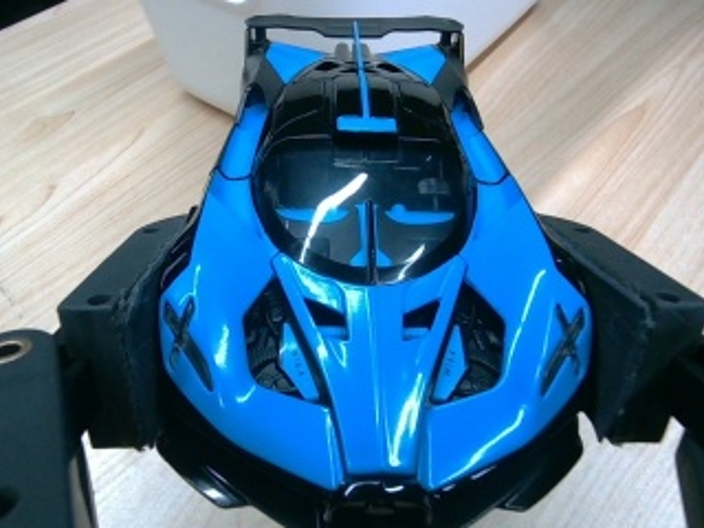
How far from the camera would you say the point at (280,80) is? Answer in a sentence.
The distance from the camera to the point at (280,80) is 102mm.
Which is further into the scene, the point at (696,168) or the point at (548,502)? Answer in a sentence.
Comparing how far the point at (696,168) and the point at (548,502) are from the camera, the farther is the point at (696,168).
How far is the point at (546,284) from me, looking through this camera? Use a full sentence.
The distance between the camera and the point at (546,284) comes out to 82mm.
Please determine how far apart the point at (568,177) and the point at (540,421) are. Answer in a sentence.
The actual distance between the point at (568,177) and the point at (540,421) is close to 206mm.
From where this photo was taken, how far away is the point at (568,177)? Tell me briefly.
Measured from the camera, the point at (568,177) is 248mm away.
